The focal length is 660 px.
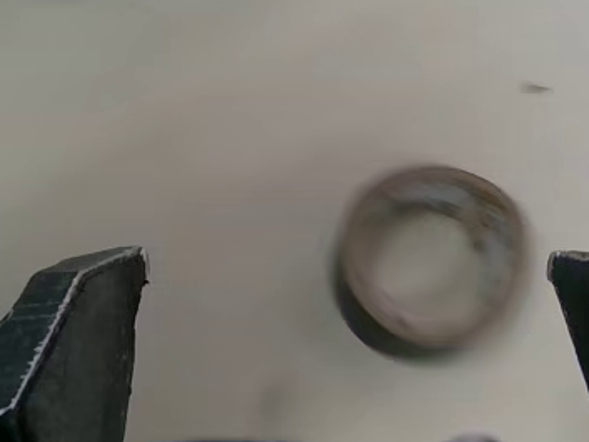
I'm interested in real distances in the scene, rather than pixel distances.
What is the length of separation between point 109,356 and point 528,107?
15.8cm

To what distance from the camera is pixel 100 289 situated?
0.268 feet

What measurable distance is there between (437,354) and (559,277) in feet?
0.22

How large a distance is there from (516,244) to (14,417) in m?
0.14

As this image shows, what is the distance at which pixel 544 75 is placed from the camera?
20.5 cm

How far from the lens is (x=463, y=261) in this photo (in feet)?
0.54

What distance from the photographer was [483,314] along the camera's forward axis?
6.18 inches

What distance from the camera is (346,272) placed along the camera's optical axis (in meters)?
0.17

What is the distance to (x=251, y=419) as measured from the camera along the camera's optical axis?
14.8 centimetres

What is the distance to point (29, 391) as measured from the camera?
0.197 feet

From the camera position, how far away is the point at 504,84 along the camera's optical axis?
0.20 meters

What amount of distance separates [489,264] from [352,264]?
35 mm

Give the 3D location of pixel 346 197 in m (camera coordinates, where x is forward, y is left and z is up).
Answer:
(0.182, -0.014, 0.006)

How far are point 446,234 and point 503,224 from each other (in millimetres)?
16

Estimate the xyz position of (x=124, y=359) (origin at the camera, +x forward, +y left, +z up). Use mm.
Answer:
(90, 23, -19)

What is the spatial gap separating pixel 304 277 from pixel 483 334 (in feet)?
0.15

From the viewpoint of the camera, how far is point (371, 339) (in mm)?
163

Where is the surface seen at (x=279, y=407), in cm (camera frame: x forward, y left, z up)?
(15.1, 0.3, -4.3)
